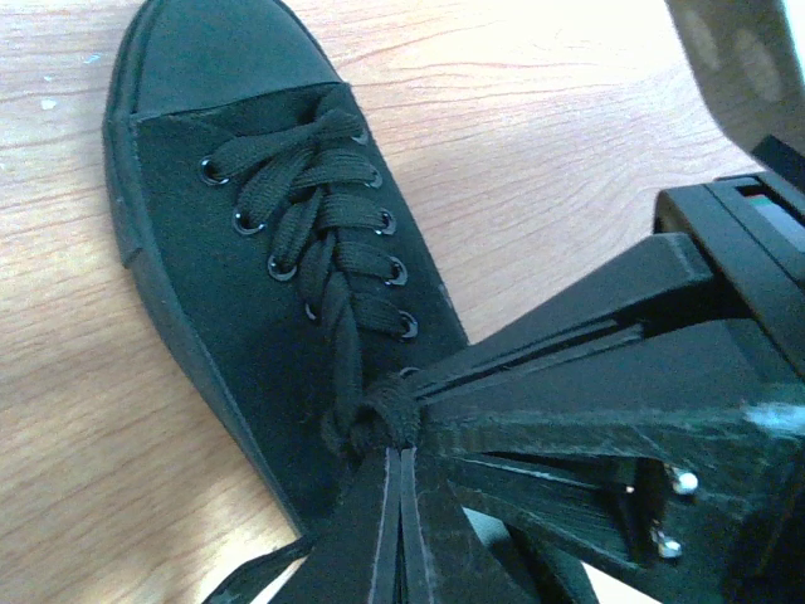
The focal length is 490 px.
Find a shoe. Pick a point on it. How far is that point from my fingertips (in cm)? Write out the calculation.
Where the fingertips would meet: at (401, 481), depth ≈ 9.5 cm
Shoe: at (292, 288), depth ≈ 14.1 cm
Ahead = object depth - fingertip depth = 14.1 - 9.5 = 4.6 cm
Right of the fingertips ≈ -3.1 cm
Down from the fingertips ≈ -3.9 cm
Total distance = sqrt(ahead^2 + right^2 + down^2) = sqrt(4.6^2 + (-3.1)^2 + (-3.9)^2) = 6.8 cm
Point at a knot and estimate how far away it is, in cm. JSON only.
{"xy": [384, 420], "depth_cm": 10.1}
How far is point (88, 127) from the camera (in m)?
0.162
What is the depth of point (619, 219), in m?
0.287
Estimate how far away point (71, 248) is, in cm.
14.9
